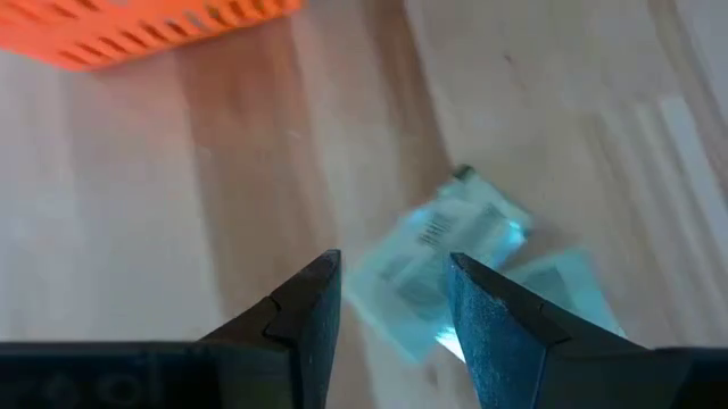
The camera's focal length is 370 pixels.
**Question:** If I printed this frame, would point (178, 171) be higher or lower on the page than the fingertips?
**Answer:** Higher

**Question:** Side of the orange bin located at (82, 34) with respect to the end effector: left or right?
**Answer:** Left

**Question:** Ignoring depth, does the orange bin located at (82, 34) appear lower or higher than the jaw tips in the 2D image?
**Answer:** Higher

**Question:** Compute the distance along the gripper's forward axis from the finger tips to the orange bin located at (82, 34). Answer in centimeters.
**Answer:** 2.6 cm

